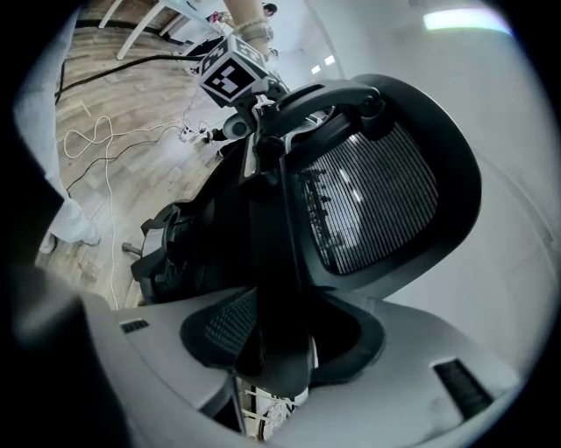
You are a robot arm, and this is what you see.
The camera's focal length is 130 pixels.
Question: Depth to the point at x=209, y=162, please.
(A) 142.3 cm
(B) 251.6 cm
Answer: A

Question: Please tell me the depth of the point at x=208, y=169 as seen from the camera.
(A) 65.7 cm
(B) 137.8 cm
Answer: B

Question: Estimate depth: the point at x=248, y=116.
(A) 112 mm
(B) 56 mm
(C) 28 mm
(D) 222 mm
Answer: D

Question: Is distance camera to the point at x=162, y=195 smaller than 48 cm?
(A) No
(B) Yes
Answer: A

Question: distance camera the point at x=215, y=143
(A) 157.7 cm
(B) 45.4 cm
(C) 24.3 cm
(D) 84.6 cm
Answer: A

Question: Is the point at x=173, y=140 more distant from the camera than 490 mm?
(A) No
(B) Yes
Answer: B

